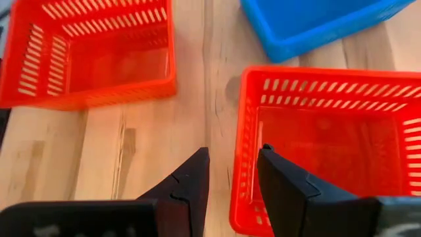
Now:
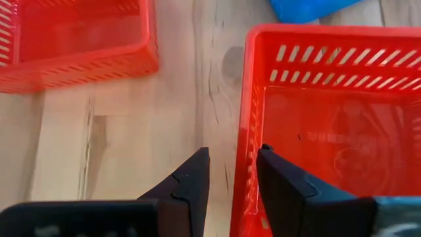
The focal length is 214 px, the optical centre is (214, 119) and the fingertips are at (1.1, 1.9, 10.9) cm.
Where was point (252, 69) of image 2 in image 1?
[246, 95]
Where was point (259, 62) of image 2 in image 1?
[251, 90]
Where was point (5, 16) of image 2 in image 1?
[60, 52]
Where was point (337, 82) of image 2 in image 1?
[312, 104]
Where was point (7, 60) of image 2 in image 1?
[62, 86]
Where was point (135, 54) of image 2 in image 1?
[163, 84]
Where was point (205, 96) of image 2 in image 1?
[212, 113]
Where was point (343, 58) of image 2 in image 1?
[315, 88]
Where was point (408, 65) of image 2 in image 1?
[365, 93]
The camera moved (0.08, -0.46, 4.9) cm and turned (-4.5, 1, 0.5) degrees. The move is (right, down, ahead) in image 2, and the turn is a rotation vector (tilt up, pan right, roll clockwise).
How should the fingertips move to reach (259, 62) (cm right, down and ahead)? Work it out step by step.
In image 1: (251, 90)
Lens distortion: small
Corrected for the turn = (251, 90) rotated by (4.5, -1, -0.5) degrees = (247, 72)
Disparity in x = 247 − 259 = -12 px
Pixels from centre = 247 − 214 = 33 px
Depth = (focal length × move right − pixels from centre × move ahead) / disparity = (214 × 0.08 − 33 × 4.9) / (-12) = (17.12 − 161.7) / (-12) = -144.58 / (-12) = 12.0 cm
Right of the camera = (x − centre x) × depth / focal length = (259 − 214) × 12.0 / 214 = 2.5 cm
Down from the camera = (y − centre y) × depth / focal length = (62 − 119) × 12.0 / 214 = -3.2 cm
Offset = (right, down, depth) − fingertips = (2.5, -3.2, 12.0) − (1.1, 1.9, 10.9) = (1.4, -5.1, 1.1) cm
Would closing now pinch that exact spot? no
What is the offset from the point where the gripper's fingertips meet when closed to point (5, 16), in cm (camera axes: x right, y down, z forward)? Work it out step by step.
In image 1: (60, 52)
Lens distortion: small
Corrected for the turn = (60, 52) rotated by (4.5, -1, -0.5) degrees = (49, 33)
Disparity in x = 49 − 5 = 44 px
Pixels from centre = 49 − 214 = -165 px
Depth = (focal length × move right − pixels from centre × move ahead) / disparity = (214 × 0.08 − (-165) × 4.9) / 44 = (17.12 − (-808.5)) / 44 = 825.62 / 44 = 18.8 cm
Right of the camera = (x − centre x) × depth / focal length = (5 − 214) × 18.8 / 214 = -18.4 cm
Down from the camera = (y − centre y) × depth / focal length = (16 − 119) × 18.8 / 214 = -9.0 cm
Offset = (right, down, depth) − fingertips = (-18.4, -9.0, 18.8) − (1.1, 1.9, 10.9) = (-19.5, -10.9, 7.9) cm
Would closing now pinch that exact spot? no
